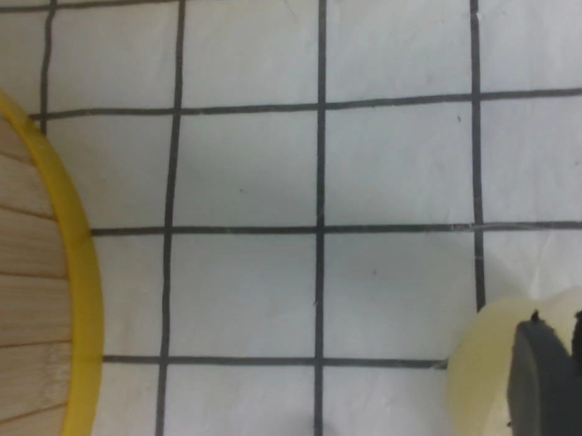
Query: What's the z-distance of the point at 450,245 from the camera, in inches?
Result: 7 in
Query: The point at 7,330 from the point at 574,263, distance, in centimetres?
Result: 16 cm
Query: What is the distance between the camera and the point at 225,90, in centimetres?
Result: 20 cm
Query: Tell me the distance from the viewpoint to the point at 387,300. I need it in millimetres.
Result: 175 mm
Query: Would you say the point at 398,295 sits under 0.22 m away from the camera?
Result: yep
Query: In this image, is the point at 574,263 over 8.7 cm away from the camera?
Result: yep
